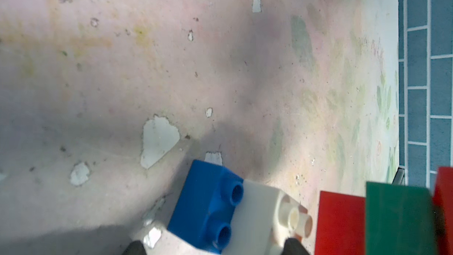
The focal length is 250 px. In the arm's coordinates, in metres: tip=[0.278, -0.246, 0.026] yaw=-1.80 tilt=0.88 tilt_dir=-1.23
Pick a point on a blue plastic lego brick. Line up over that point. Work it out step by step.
Blue plastic lego brick: at (211, 191)
Where the gripper would land: (213, 243)
Error right in the image ~ 0.002 m
Error up in the image ~ 0.017 m
Image right, in the arm's axes = (cos(yaw), sin(yaw)) = (cos(-1.80), sin(-1.80)) = (-0.227, -0.974)
Image up, in the arm's axes = (-sin(yaw), cos(yaw)) = (0.974, -0.227)
Move = error right * image right + error up * image up = 0.002 * (-0.227, -0.974) + 0.017 * (0.974, -0.227) = (0.016, -0.006) m
Target = tip + move = (0.278, -0.246) + (0.016, -0.006) = (0.294, -0.252) m
Length of the move = sqrt(0.016**2 + (-0.006)**2) = 0.017 m
Already lined up (within 0.02 m)? 0.017 < 0.02, so yes
